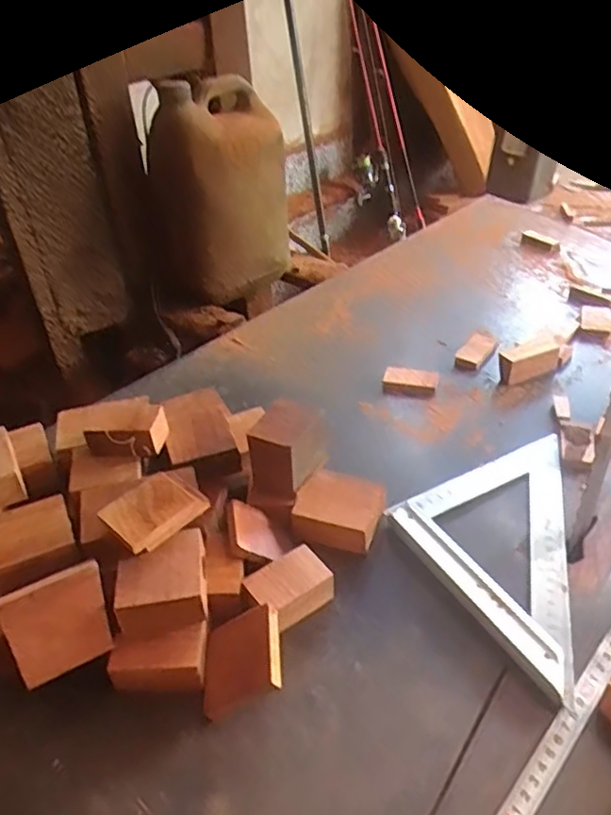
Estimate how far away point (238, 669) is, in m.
0.40
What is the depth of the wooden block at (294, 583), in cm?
45.5
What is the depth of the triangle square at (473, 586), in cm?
48.2
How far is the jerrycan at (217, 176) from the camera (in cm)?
91.2
